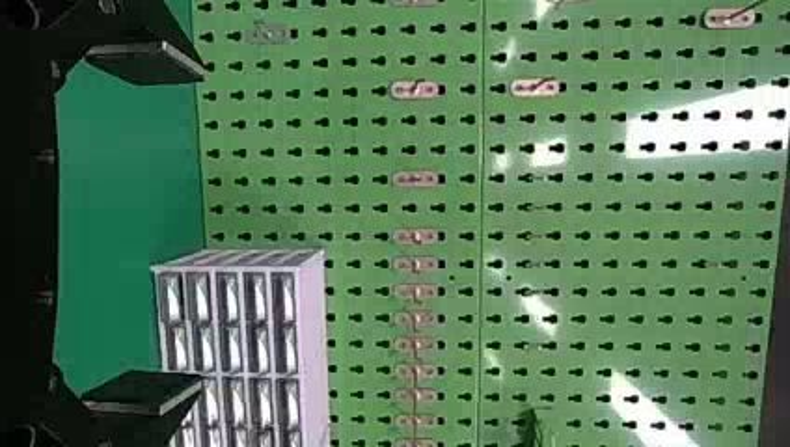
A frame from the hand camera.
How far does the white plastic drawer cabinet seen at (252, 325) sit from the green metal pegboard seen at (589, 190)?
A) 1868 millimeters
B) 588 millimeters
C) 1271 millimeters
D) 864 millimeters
B) 588 millimeters
